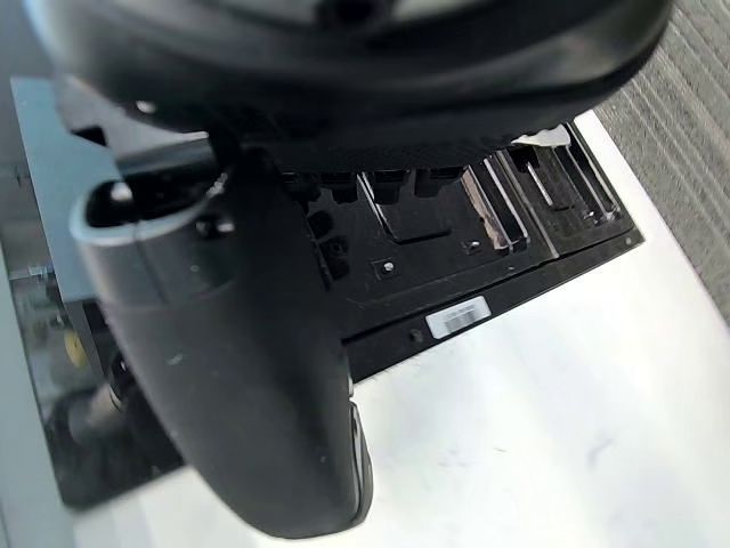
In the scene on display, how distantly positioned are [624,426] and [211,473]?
0.931 ft

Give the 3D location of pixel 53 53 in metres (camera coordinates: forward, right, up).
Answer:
(0.042, -0.040, 0.028)

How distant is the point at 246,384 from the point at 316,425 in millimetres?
17

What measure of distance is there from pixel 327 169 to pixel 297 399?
4.2 centimetres

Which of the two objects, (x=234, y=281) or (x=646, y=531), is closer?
(x=234, y=281)

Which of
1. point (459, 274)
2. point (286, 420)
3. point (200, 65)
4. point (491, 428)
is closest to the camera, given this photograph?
point (200, 65)

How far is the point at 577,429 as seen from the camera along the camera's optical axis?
217 millimetres

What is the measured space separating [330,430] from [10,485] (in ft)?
0.357

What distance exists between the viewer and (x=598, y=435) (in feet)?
0.740

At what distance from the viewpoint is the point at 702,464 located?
0.277m

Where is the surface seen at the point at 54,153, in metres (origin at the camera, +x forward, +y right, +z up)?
(0.108, -0.100, 0.040)

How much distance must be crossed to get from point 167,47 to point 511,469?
21.2 cm

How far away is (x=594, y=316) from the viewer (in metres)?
0.282

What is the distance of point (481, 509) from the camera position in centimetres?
16.2

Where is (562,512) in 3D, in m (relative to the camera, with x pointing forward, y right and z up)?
(0.186, 0.104, -0.126)

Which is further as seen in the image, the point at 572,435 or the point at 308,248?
the point at 572,435

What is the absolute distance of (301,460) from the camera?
0.066 metres

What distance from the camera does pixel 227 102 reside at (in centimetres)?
4.5

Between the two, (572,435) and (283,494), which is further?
(572,435)

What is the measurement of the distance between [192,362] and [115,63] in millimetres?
40

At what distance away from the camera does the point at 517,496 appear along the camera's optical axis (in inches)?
6.91

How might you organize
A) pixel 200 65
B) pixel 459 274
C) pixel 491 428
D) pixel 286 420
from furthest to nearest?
1. pixel 491 428
2. pixel 459 274
3. pixel 286 420
4. pixel 200 65

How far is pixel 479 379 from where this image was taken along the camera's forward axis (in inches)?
7.65
